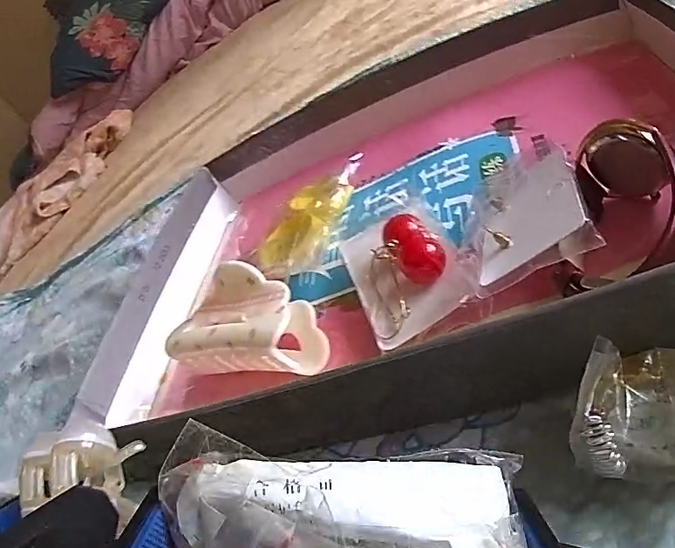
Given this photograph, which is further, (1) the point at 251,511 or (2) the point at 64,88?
(2) the point at 64,88

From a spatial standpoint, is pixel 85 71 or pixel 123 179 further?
pixel 85 71

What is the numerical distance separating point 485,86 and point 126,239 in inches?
13.89

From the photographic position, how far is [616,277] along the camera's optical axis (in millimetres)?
155

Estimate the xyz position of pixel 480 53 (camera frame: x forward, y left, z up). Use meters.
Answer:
(0.291, -0.083, 0.133)

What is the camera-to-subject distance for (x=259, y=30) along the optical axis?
3.463 feet

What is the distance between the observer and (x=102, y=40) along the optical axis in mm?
1256

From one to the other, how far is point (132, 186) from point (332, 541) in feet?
2.089

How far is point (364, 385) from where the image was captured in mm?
142

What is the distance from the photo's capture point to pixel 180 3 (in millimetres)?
1329

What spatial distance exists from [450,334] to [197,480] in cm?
6.8

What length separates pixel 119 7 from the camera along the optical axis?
126.8 cm

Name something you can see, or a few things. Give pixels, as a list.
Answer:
- clear plastic packet [352,539]

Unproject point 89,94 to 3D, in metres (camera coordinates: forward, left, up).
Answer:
(1.346, 0.690, 0.531)

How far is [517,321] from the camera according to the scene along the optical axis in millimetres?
120

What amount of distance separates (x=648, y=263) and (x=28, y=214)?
1163 mm

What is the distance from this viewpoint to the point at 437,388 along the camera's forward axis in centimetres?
13.9

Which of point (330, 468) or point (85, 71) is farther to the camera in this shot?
point (85, 71)
